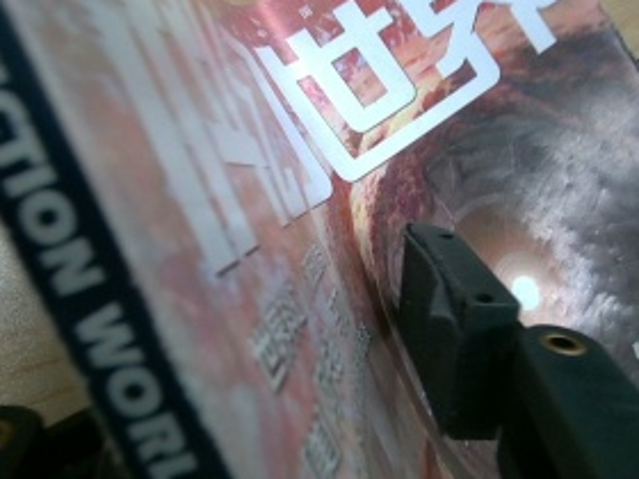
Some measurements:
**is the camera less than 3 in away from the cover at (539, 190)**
no

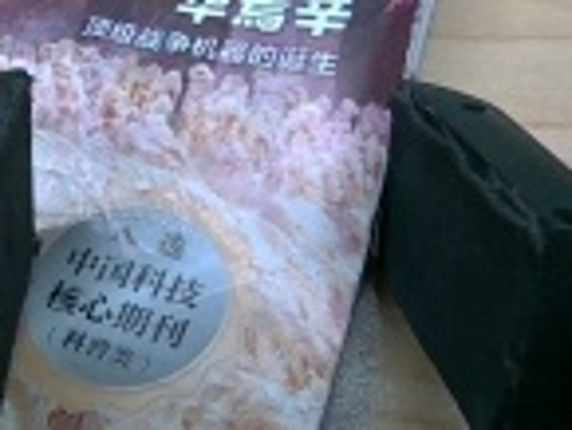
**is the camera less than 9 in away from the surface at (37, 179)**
yes

